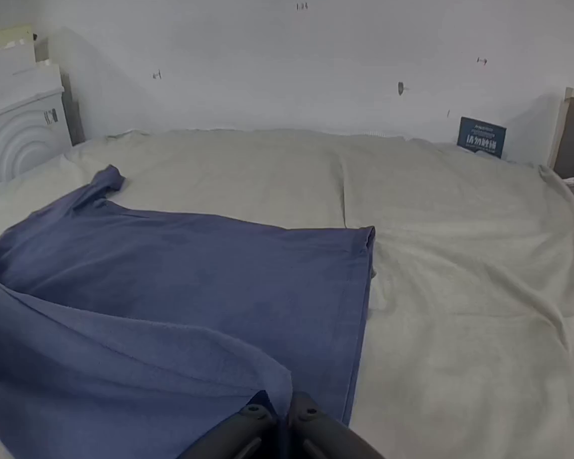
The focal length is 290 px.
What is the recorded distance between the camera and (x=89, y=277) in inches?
10.23

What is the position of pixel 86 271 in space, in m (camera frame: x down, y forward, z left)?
(0.040, 0.267, 0.225)

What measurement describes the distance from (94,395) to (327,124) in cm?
101.4

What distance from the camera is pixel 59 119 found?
3.667 ft

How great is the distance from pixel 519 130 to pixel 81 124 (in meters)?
2.08

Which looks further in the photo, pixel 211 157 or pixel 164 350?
pixel 211 157

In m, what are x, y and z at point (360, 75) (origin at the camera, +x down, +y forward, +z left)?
(-0.531, 0.871, -0.244)

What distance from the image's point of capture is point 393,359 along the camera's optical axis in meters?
0.19

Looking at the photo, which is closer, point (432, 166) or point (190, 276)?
point (190, 276)

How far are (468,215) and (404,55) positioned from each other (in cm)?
70.6

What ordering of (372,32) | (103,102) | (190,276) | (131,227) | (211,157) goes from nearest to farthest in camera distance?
(190,276) < (131,227) < (211,157) < (372,32) < (103,102)

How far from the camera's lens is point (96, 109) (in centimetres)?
123.7

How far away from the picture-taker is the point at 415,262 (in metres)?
0.29

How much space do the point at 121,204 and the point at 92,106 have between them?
126.6 cm

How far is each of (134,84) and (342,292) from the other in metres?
1.37

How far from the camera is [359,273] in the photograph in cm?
26.3

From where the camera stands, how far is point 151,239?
32.6cm

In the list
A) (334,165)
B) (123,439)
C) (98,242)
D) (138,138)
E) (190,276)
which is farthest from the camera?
(138,138)

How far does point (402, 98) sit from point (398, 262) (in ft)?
2.63

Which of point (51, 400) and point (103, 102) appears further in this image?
point (103, 102)

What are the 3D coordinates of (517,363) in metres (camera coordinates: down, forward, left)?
(0.104, 0.168, -0.196)

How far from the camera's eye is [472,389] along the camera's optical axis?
0.16 m

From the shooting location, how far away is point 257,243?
1.027 ft
